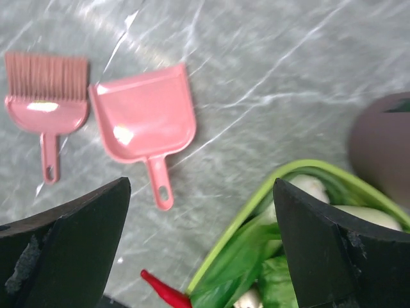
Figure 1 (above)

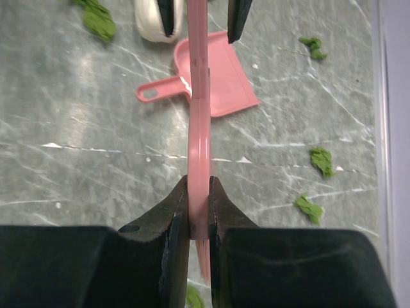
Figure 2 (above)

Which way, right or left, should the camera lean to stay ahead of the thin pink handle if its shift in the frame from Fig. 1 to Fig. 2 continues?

right

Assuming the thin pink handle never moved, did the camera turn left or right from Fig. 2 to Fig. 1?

right

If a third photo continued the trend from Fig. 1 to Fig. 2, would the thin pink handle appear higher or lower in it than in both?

higher

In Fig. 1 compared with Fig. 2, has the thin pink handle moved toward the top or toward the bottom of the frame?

toward the bottom

